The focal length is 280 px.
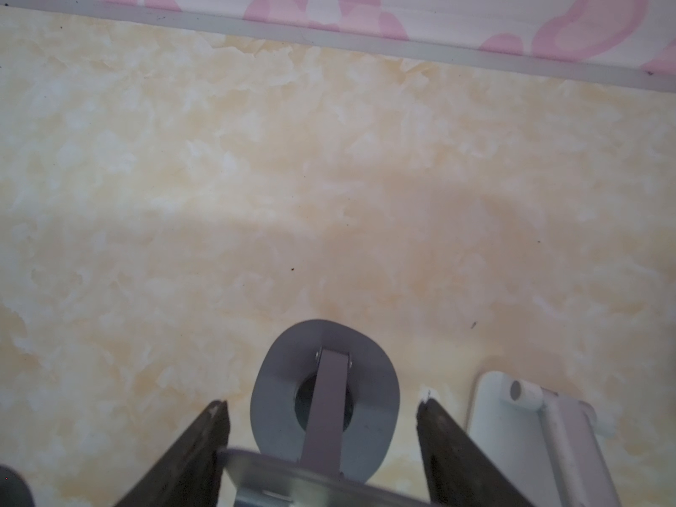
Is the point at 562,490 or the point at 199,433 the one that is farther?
the point at 562,490

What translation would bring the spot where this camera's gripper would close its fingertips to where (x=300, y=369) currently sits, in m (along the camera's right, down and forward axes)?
(-0.016, 0.014, 0.073)

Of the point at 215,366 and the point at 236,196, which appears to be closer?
the point at 215,366

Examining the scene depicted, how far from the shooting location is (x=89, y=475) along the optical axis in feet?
0.501

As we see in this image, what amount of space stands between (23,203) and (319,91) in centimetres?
21.9

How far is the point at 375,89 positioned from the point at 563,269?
165 mm

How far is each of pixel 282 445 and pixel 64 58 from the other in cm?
30.8

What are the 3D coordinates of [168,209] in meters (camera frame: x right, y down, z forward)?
(-0.115, -0.028, 0.185)

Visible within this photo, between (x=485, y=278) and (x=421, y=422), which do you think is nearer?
(x=421, y=422)

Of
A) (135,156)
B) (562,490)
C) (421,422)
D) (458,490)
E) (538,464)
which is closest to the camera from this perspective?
(458,490)

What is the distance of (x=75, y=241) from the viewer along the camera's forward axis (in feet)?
0.589

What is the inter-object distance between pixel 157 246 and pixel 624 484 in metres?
0.297

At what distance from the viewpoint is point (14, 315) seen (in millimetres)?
169

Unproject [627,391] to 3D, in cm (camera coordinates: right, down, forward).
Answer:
(16.2, 7.3, 17.0)

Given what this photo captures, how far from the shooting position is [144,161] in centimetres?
19.2

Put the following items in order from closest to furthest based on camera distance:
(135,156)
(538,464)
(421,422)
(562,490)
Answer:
(421,422) → (562,490) → (538,464) → (135,156)

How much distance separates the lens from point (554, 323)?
6.95 inches

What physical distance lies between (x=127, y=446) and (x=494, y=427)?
20.6cm

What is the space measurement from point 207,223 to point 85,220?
85 millimetres

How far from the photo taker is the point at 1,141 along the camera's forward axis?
193mm

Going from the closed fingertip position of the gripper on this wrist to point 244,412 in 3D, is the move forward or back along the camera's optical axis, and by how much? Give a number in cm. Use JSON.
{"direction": "forward", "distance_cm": 6.8}

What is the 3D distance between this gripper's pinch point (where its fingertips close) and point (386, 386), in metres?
0.083

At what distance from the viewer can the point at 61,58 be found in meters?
0.208

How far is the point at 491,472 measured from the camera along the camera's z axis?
0.066 metres

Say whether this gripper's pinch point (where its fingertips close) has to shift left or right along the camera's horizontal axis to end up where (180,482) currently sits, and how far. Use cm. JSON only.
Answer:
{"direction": "left", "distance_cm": 2.8}

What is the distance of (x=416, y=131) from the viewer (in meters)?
0.201

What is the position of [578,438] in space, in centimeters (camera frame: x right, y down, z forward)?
(10.7, 7.7, 13.3)
